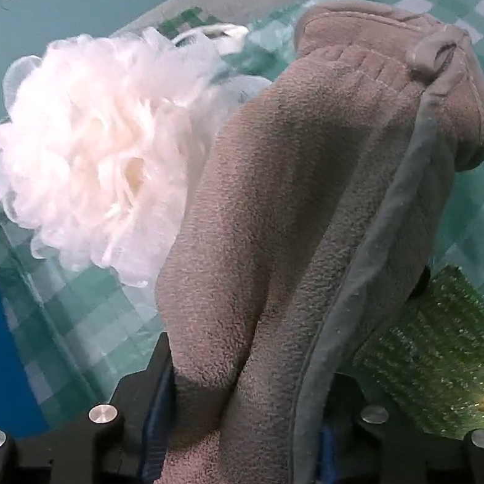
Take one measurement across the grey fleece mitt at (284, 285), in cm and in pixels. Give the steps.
True size: about 6.3 cm
Edges: (176, 238), (382, 328)
Size in pixels = sqrt((382 - 176)^2 + (328 - 238)^2) = 225 px
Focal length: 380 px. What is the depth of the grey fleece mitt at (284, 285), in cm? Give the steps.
Distance = focal length * true size / size in pixels = 380 * 6.3 / 225 = 10.6 cm
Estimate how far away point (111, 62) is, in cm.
16.2
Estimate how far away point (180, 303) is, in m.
0.10
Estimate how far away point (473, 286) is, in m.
0.20
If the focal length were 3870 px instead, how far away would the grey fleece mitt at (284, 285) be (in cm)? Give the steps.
Distance = focal length * true size / size in pixels = 3870 * 6.3 / 225 = 108.4 cm
